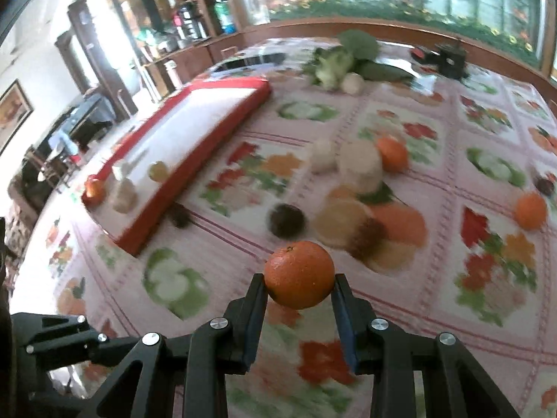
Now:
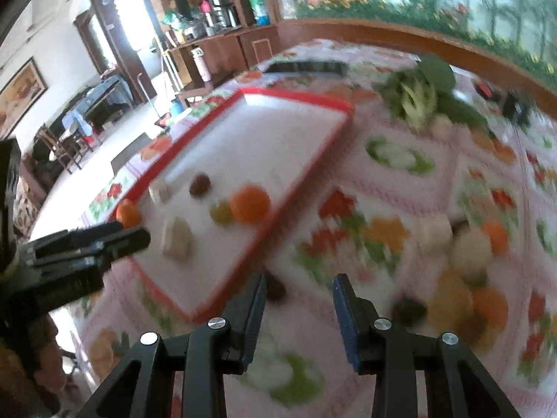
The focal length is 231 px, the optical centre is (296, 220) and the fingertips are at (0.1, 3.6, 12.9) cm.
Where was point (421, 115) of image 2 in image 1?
[331, 77]
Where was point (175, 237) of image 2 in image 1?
[123, 195]
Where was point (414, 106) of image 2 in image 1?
[325, 70]
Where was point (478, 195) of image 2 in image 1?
[385, 129]
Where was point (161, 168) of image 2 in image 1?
[124, 153]
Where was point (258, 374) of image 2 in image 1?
[162, 288]
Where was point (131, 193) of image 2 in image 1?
[99, 175]
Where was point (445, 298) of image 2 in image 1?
[334, 211]
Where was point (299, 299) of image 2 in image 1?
[198, 224]
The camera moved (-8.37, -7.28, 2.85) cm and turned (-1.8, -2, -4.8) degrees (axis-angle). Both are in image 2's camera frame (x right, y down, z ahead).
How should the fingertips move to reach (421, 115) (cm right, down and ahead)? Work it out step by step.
Match in image 1: (331, 77)
Lens distortion: too large to triangulate
Estimated depth ~ 23.6 cm
Right of the camera ~ 15.5 cm
Down from the camera ~ -13.1 cm
Offset = (right, down, depth) - fingertips = (15.5, -13.1, 23.6) - (0.1, 3.6, 12.9) = (15.4, -16.7, 10.7) cm
Would the fingertips close on that exact spot? no
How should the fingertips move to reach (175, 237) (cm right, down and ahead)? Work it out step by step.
Match in image 1: (123, 195)
Lens distortion: too large to triangulate
Estimated depth ~ 18.9 cm
Right of the camera ~ -11.0 cm
Down from the camera ~ 1.5 cm
Offset = (right, down, depth) - fingertips = (-11.0, 1.5, 18.9) - (0.1, 3.6, 12.9) = (-11.1, -2.1, 6.0) cm
Would the fingertips close on that exact spot? no
